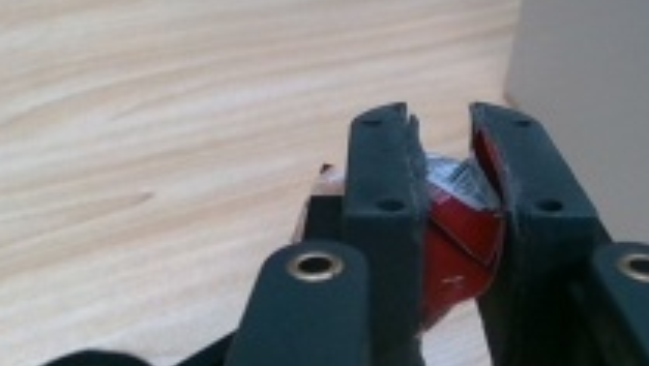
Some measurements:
Find the distance between the spot at column 635, row 308 and the camera. (in centimetres) Roughly is fine. Format: JSON
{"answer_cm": 6}
The spot at column 343, row 141 is how far from the camera (centimetres)? Roughly is fine. Format: JSON
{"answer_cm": 27}
For this image, determine the depth of the spot at column 240, row 290. (in centimetres) Roughly is fine. Format: JSON
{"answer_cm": 22}
What's the 3D distance the spot at column 448, row 178 to the spot at column 113, row 342 (centimetres)? Roughly is fine. Format: JSON
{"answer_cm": 15}
From where the camera stands, is the spot at column 41, row 144 or the spot at column 448, row 178 closer? Format: JSON
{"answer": "spot at column 448, row 178"}
The spot at column 426, row 72 is it farther from camera than the spot at column 113, row 342? Format: JSON
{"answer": true}
